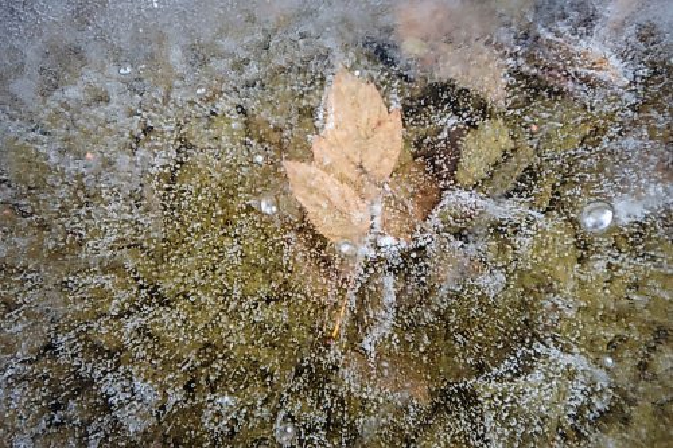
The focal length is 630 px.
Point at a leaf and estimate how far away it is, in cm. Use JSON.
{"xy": [350, 162], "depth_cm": 22.9}
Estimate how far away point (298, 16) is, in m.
0.249
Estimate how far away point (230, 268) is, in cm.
23.5
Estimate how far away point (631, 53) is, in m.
0.235
